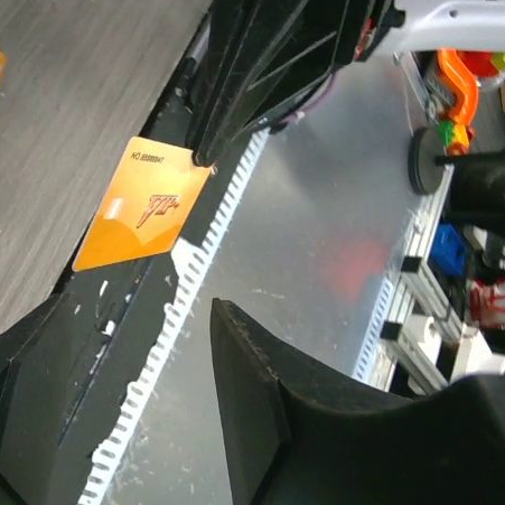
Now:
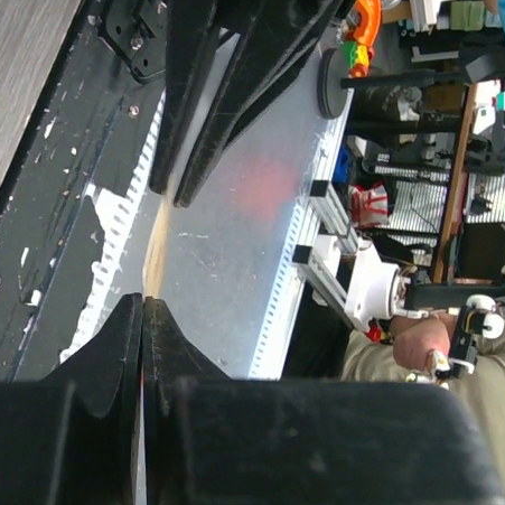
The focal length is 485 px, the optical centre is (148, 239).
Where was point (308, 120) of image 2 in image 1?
[399, 196]
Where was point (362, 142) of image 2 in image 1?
[481, 234]
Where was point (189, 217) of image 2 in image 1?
[264, 275]
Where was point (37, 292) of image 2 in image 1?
[111, 323]
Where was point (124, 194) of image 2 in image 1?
[200, 244]
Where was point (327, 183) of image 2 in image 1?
[421, 260]
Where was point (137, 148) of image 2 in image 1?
[214, 205]
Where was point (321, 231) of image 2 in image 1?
[416, 311]
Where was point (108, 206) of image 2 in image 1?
[183, 254]
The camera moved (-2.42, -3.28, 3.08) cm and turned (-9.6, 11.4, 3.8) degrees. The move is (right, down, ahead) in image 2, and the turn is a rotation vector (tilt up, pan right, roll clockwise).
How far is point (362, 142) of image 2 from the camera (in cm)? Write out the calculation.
In image 1: (481, 234)
Lens distortion: small
Without the rotation = (481, 234) rotated by (9.6, -11.4, -3.8) degrees = (356, 139)
Shift in x = 356 - 362 = -6 px, too small to triangulate
Estimated depth ≈ 386.4 cm
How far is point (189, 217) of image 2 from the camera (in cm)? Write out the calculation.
In image 1: (264, 275)
Lens distortion: small
Without the rotation = (264, 275) rotated by (9.6, -11.4, -3.8) degrees = (165, 189)
Shift in y = 189 - 217 = -28 px
Pixels from centre = 189 - 239 = -50 px
Depth = (focal length · move down - pixels from centre · move ahead) / shift = (485 · (-3.28) - (-50) · 3.08) / (-28) = (-1590.8 - (-154)) / (-28) = -1436.8 / (-28) = 51.3 cm
